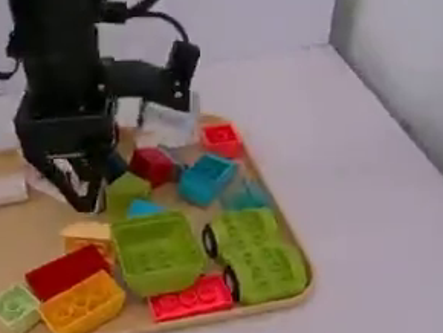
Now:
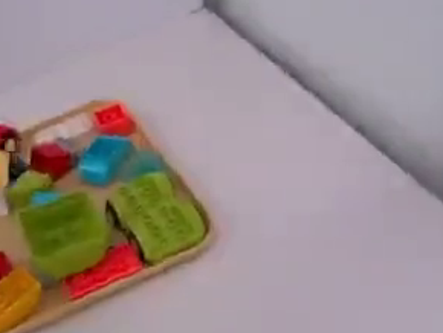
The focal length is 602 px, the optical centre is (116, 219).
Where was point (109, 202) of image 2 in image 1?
[208, 227]
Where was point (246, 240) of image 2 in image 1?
[345, 303]
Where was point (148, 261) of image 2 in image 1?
[242, 301]
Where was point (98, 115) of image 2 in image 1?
[207, 131]
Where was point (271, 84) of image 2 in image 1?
[390, 142]
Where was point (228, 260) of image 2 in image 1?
[323, 319]
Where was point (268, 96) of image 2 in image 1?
[385, 154]
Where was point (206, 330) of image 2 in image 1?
out of view
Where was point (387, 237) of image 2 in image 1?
out of view
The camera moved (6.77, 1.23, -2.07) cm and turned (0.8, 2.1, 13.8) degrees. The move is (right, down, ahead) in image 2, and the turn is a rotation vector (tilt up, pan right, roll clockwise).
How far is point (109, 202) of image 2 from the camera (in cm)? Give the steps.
In image 1: (208, 227)
Lens distortion: small
With the camera's turn undone = (208, 227) rotated by (-0.8, -2.1, -13.8) degrees = (186, 216)
Shift in x = 186 − 109 = 77 px
Pixels from centre = 186 − 116 = 70 px
Depth = (focal length × move right − pixels from centre × move ahead) / shift = (602 × 6.77 − 70 × (-2.07)) / 77 = (4075.54 − (-144.9)) / 77 = 4220.44 / 77 = 54.8 cm
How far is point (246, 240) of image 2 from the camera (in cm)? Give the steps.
In image 1: (345, 303)
Lens distortion: small
With the camera's turn undone = (345, 303) rotated by (-0.8, -2.1, -13.8) degrees = (335, 257)
Shift in x = 335 − 246 = 89 px
Pixels from centre = 335 − 116 = 219 px
Depth = (focal length × move right − pixels from centre × move ahead) / shift = (602 × 6.77 − 219 × (-2.07)) / 89 = (4075.54 − (-453.33)) / 89 = 4528.87 / 89 = 50.9 cm
